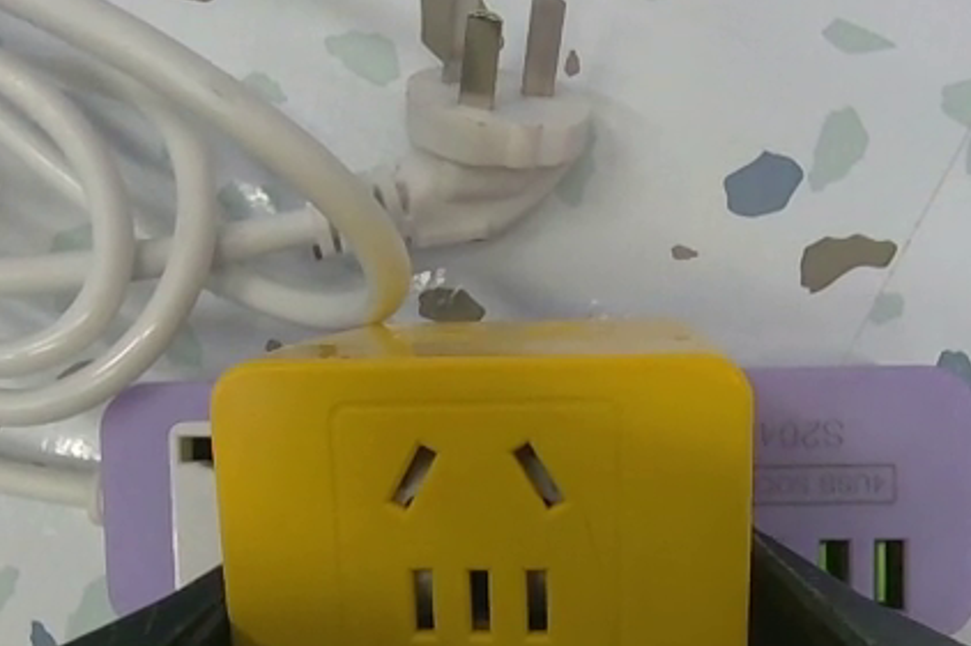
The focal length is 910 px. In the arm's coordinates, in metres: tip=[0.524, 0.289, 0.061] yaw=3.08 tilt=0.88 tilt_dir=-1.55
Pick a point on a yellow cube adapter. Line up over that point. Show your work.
Yellow cube adapter: pixel (488, 520)
Spot straight below the gripper: (515, 545)
Gap right in the image ≈ 0.003 m
Gap up in the image ≈ 0.008 m
Image right, in the arm's axes = (cos(yaw), sin(yaw)) = (cos(3.08), sin(3.08)) = (-0.998, 0.062)
Image up, in the arm's axes = (-sin(yaw), cos(yaw)) = (-0.062, -0.998)
Move = gap right × image right + gap up × image up = 0.003 × (-0.998, 0.062) + 0.008 × (-0.062, -0.998) = (-0.003, -0.008) m
Goal = tip + move = (0.524, 0.289) + (-0.003, -0.008) = (0.521, 0.281) m
Distance to move = √((-0.003)² + (-0.008)²) = 0.009 m
Lined up before moving (within 0.02 m)? 0.009 < 0.02, so yes
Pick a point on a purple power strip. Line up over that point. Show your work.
Purple power strip: pixel (866, 447)
Spot straight below the gripper: (515, 545)
Gap right in the image ≈ 0.058 m
Gap up in the image ≈ 0.016 m
Image right, in the arm's axes = (cos(yaw), sin(yaw)) = (cos(3.08), sin(3.08)) = (-0.998, 0.062)
Image up, in the arm's axes = (-sin(yaw), cos(yaw)) = (-0.062, -0.998)
Move = gap right × image right + gap up × image up = 0.058 × (-0.998, 0.062) + 0.016 × (-0.062, -0.998) = (-0.059, -0.012) m
Goal = tip + move = (0.524, 0.289) + (-0.059, -0.012) = (0.465, 0.277) m
Distance to move = √((-0.059)² + (-0.012)²) = 0.060 m
Lined up before moving (within 0.02 m)? 0.060 ≥ 0.02, so no
